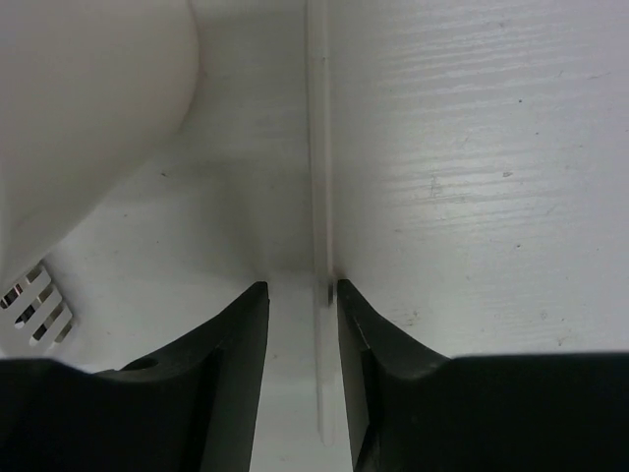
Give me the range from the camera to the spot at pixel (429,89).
About 109 mm.
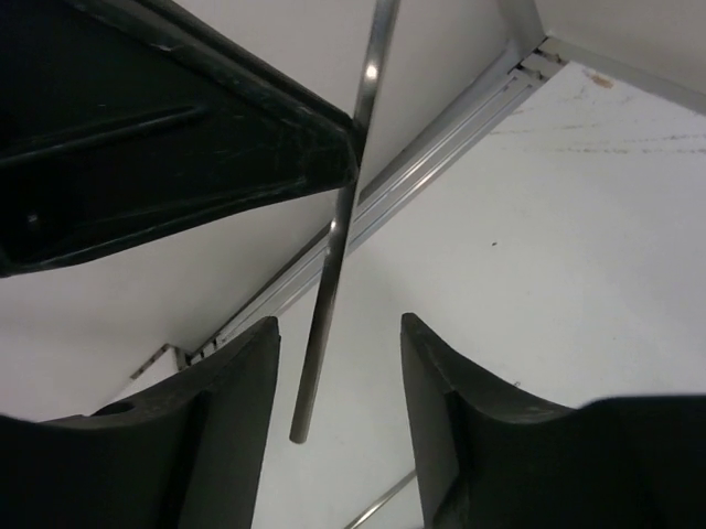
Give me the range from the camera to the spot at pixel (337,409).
About 488 mm.
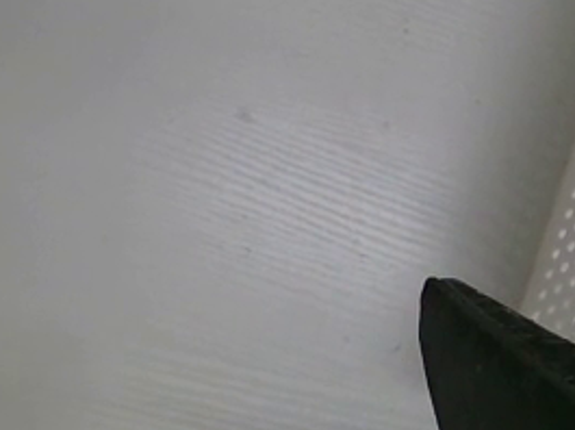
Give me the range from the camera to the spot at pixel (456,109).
About 374 mm.
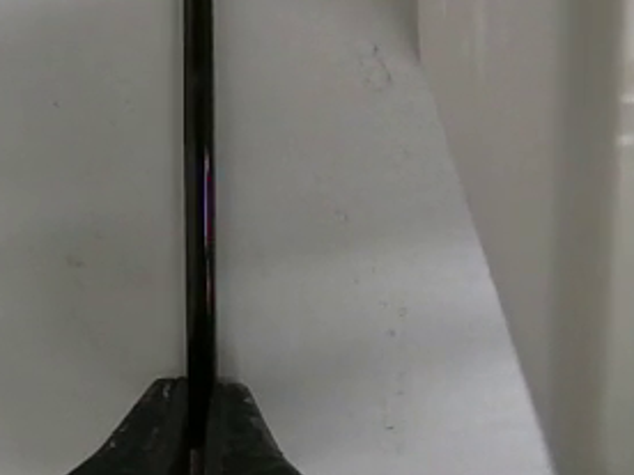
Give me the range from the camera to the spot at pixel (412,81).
About 131 mm.
